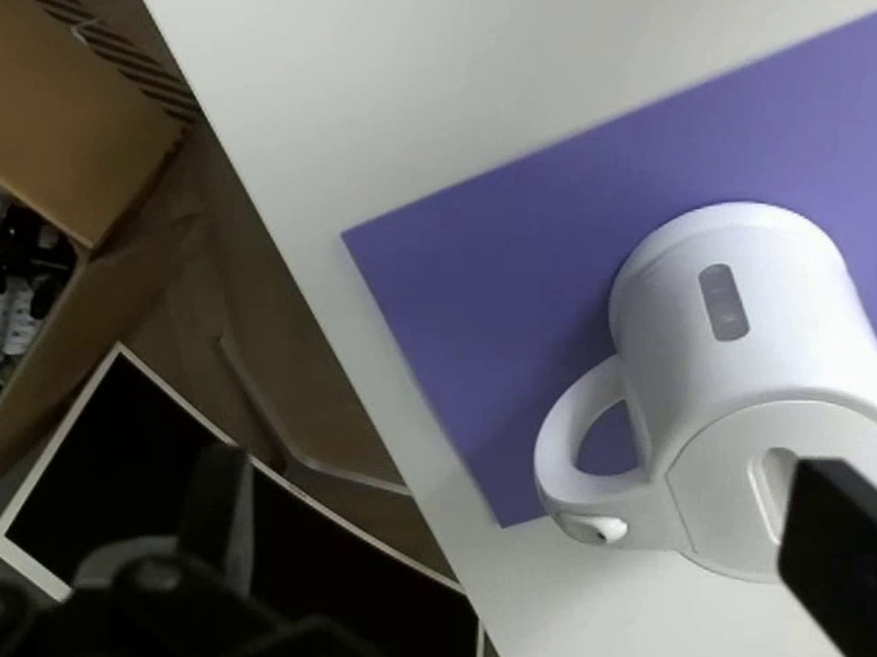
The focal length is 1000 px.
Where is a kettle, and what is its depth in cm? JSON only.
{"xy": [756, 386], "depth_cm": 44.0}
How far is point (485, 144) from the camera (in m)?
0.580
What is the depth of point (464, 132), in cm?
57.8
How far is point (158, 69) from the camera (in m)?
1.284
